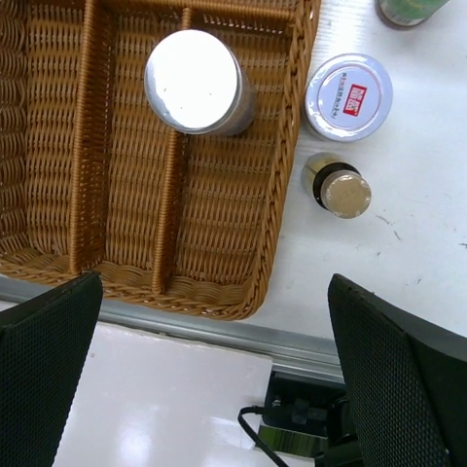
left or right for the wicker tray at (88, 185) left
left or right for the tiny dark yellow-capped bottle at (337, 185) right
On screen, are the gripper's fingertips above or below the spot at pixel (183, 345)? Above
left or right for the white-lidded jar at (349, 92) right
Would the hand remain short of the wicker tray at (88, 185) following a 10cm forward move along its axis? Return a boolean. True
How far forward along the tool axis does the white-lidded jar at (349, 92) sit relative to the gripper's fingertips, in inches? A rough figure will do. 7
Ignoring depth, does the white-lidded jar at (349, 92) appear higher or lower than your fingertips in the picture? Higher
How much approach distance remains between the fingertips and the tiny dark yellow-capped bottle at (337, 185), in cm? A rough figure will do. 9
